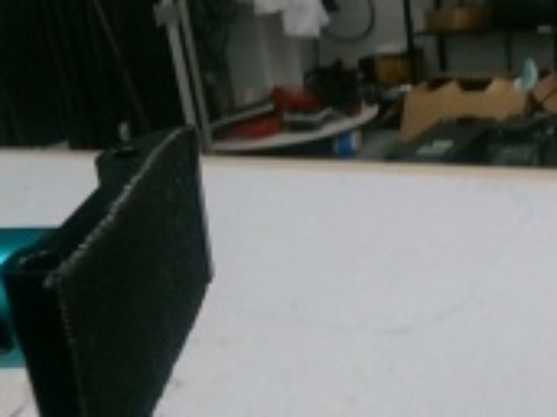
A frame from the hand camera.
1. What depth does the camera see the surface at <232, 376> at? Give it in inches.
Around 11.2 inches
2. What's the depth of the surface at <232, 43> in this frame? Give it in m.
Around 3.245 metres
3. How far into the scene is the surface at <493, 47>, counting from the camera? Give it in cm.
Around 321.2 centimetres
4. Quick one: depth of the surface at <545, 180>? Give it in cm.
Around 43.6 centimetres
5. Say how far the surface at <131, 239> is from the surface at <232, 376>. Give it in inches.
Around 7.9 inches
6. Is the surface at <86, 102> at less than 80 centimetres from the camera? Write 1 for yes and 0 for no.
0
